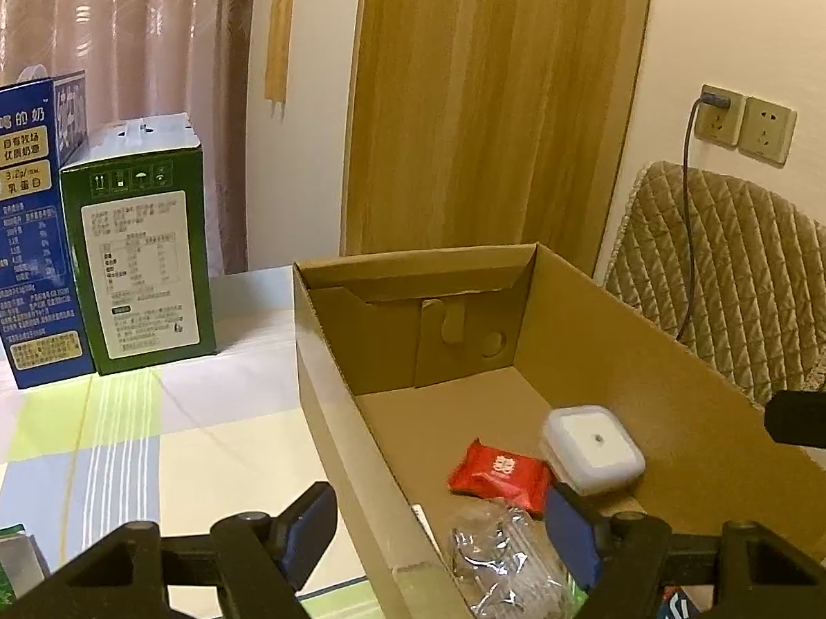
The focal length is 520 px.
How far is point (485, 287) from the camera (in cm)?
43.2
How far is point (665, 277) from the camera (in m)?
0.746
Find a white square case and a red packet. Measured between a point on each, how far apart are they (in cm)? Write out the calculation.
White square case: pixel (593, 449), depth: about 34.2 cm
Red packet: pixel (501, 477), depth: about 35.5 cm
Offset across the image: about 6.6 cm
Depth offset = 35.5 - 34.2 = 1.3 cm
Distance = sqrt(offset across the image^2 + depth offset^2) = sqrt(6.6^2 + 1.3^2) = 6.7 cm
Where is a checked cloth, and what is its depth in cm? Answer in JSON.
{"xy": [171, 438], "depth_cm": 37.1}
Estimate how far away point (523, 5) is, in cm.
59.0
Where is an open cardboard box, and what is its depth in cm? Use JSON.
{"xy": [711, 410], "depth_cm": 29.6}
